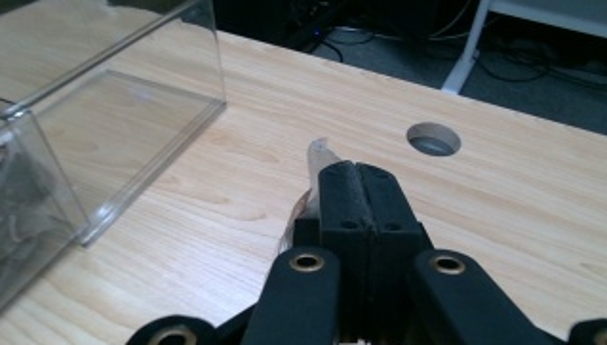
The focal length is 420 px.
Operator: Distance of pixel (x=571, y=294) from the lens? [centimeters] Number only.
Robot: 26.7
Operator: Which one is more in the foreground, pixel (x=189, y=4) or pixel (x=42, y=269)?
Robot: pixel (x=42, y=269)
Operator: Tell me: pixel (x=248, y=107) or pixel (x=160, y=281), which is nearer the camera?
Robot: pixel (x=160, y=281)
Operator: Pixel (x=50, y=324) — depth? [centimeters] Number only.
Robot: 24.9
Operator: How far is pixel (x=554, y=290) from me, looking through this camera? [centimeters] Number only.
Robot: 27.0
